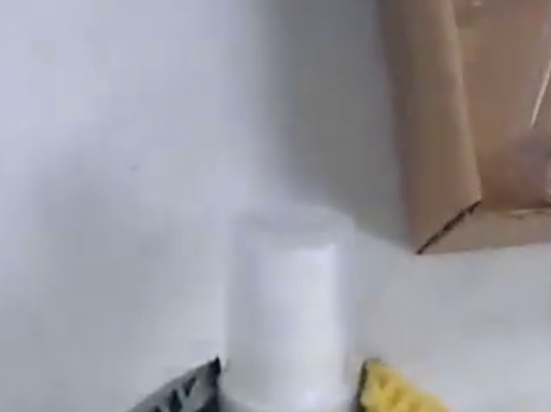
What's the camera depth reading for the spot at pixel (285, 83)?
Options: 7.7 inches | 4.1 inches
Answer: 7.7 inches
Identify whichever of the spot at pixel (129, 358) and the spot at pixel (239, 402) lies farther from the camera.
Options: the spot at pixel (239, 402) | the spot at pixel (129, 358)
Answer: the spot at pixel (129, 358)
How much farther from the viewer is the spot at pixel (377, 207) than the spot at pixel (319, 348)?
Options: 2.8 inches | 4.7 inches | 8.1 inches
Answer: 2.8 inches
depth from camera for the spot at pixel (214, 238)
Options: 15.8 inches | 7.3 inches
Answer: 7.3 inches
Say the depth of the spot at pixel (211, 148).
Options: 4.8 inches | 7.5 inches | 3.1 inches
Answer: 7.5 inches
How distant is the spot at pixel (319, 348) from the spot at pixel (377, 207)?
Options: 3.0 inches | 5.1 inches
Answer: 3.0 inches
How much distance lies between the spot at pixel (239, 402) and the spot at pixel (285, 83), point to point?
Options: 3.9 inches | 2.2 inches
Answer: 3.9 inches
